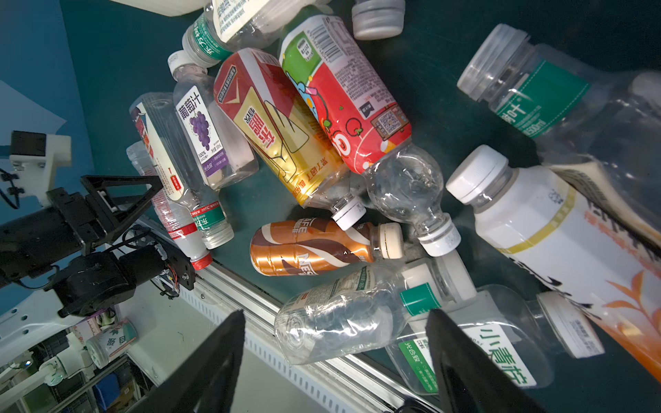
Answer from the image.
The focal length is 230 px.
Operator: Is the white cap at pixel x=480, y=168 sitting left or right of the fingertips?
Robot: right
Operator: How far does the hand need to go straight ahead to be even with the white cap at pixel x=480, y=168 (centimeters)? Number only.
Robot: 8.6
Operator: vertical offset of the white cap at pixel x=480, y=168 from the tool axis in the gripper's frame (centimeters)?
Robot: 3.5 up
